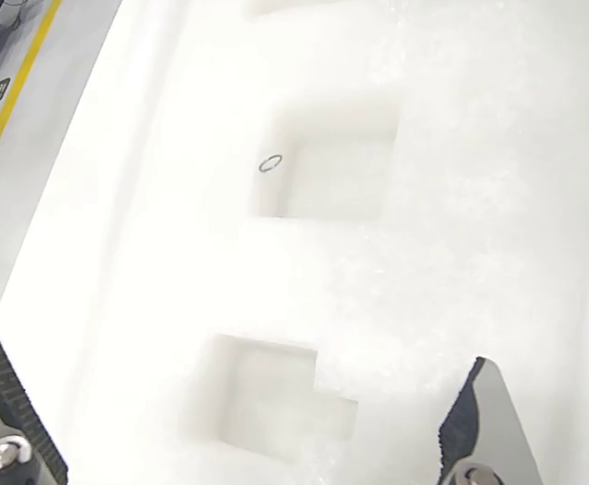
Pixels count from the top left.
Along the viewing direction, how far away is the spot at pixel column 463, row 60, in inches? Round it. Just the number.
Answer:
8
Give me the depth of the spot at pixel column 333, row 325. Answer in inches. Round it. Just the number.
Answer:
6
What's the distance to the spot at pixel column 342, row 118 from the camera position, in inches? Round it. Just the number.
Answer:
8
